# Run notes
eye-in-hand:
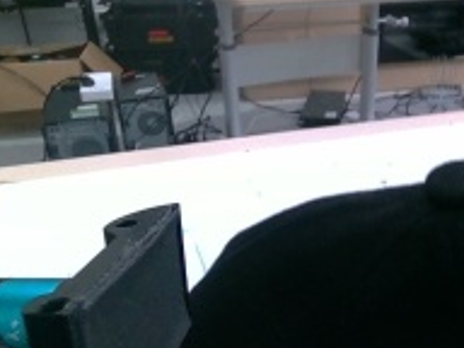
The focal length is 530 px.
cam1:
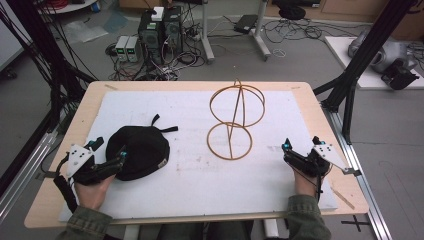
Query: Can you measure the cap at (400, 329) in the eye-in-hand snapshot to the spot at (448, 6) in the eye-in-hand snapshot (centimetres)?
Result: 293 cm
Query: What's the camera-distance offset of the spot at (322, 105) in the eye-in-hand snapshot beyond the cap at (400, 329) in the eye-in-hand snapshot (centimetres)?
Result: Roughly 236 cm farther from the camera.
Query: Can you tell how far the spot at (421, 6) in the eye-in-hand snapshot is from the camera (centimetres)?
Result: Somewhere near 267 cm.
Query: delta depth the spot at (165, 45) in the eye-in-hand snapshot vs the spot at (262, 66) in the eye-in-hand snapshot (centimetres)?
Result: 85 cm.
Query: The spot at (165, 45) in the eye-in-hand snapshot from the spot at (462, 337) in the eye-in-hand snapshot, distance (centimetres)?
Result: About 283 cm.
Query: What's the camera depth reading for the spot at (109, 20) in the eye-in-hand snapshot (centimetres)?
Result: 279 cm, roughly.
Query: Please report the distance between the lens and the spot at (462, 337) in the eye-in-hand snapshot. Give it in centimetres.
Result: About 11 cm.
